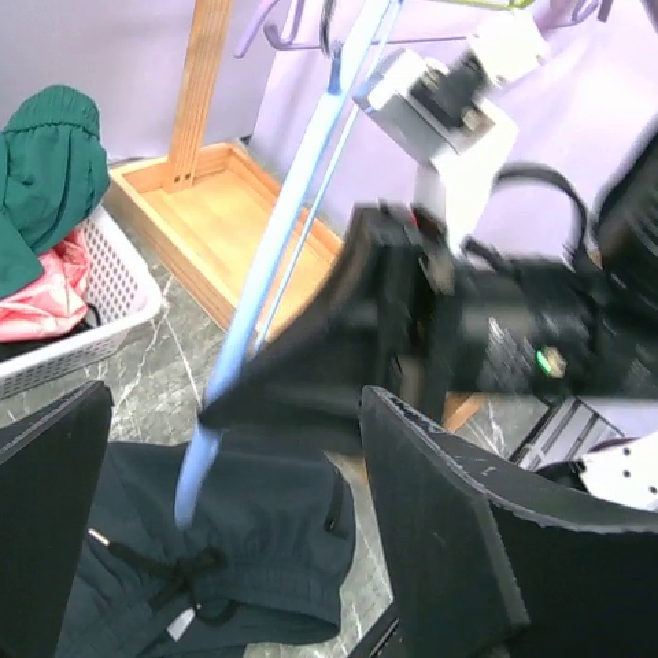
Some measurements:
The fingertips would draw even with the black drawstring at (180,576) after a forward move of 4.4 centimeters.
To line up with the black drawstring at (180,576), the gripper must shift left.
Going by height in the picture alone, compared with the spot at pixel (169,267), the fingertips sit lower.
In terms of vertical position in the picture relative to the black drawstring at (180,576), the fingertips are further up.
